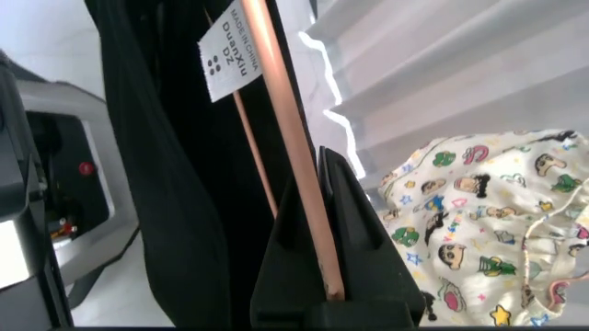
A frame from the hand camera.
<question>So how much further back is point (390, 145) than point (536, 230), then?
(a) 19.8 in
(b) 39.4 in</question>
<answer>b</answer>
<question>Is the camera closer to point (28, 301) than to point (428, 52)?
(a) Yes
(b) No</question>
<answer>a</answer>
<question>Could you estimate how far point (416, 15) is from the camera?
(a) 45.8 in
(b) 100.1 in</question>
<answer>a</answer>
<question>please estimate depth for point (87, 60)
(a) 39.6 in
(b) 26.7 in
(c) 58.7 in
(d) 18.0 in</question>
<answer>a</answer>
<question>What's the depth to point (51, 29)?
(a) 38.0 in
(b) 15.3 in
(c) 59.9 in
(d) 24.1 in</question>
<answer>a</answer>
